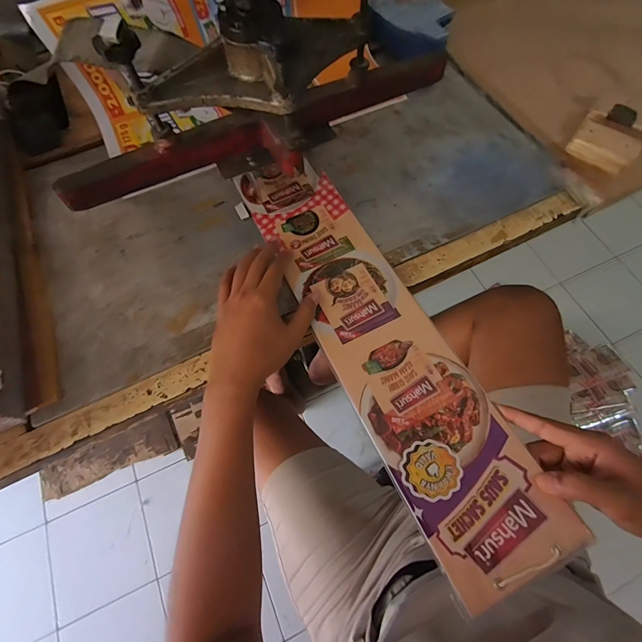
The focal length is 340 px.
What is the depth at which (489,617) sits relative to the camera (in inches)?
12.39

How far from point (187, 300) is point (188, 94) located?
8.70 inches

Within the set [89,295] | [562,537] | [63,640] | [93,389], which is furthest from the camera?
[63,640]

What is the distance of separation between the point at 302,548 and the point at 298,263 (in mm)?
429

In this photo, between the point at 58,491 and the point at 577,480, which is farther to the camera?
the point at 58,491

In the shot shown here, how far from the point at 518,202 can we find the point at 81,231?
0.611 meters

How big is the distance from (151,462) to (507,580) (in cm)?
122.6

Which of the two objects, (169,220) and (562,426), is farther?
(169,220)

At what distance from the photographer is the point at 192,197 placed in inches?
19.09

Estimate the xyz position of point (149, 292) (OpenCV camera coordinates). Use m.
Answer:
(-0.218, -0.036, 0.429)

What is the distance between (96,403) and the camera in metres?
0.378

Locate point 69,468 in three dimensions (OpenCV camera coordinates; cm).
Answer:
(-89.4, 52.3, 120.0)

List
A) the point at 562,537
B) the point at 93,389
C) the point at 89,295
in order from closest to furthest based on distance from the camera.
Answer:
the point at 562,537 < the point at 93,389 < the point at 89,295

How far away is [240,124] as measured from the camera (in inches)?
15.41

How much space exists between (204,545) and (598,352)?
141.0 cm

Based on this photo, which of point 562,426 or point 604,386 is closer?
point 562,426

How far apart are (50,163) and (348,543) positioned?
2.419ft

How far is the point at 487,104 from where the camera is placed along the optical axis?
549 millimetres

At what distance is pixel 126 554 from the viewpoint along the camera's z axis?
127.7 centimetres

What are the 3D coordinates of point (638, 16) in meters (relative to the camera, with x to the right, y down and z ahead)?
(0.576, -0.551, 0.612)

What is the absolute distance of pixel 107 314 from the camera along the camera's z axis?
417 millimetres

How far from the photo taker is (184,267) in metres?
0.444

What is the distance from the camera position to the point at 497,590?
0.276 m
